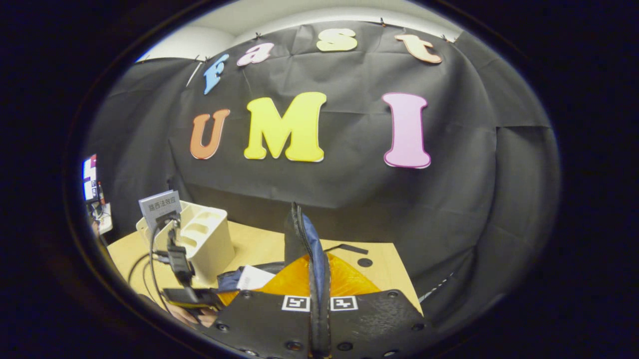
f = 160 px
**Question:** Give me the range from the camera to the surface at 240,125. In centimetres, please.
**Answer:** Around 61.9 cm

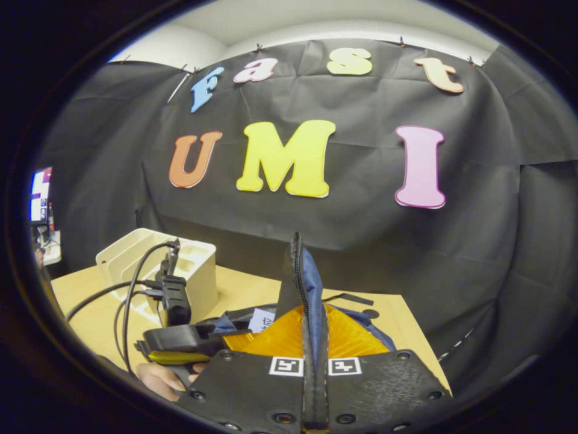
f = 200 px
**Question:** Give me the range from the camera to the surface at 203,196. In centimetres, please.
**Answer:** Around 78.5 cm

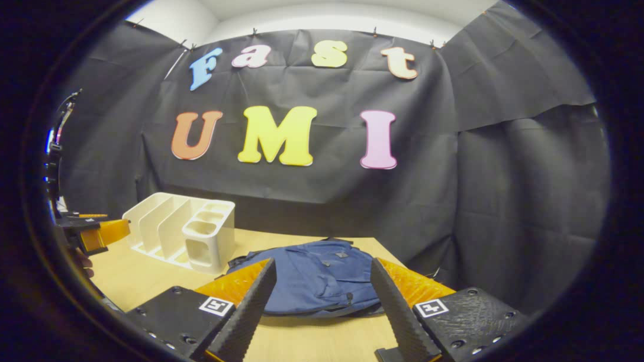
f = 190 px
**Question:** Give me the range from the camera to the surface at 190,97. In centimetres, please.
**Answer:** Around 85.9 cm

